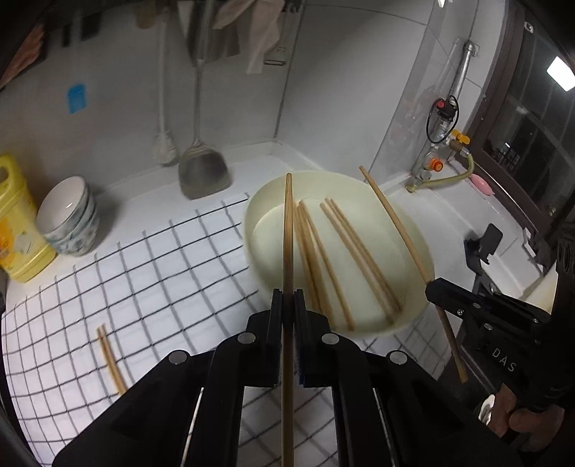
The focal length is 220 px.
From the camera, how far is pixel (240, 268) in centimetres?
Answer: Approx. 31.4 centimetres
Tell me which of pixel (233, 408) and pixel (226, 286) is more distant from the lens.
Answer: Pixel (226, 286)
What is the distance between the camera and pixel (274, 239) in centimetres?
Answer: Approx. 33.2 centimetres
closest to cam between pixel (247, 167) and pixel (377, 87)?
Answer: Pixel (377, 87)
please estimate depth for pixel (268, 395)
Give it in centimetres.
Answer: Approx. 20.9 centimetres
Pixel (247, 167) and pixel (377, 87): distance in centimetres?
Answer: Approx. 33.2 centimetres
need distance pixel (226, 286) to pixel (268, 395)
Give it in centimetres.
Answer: Approx. 15.5 centimetres
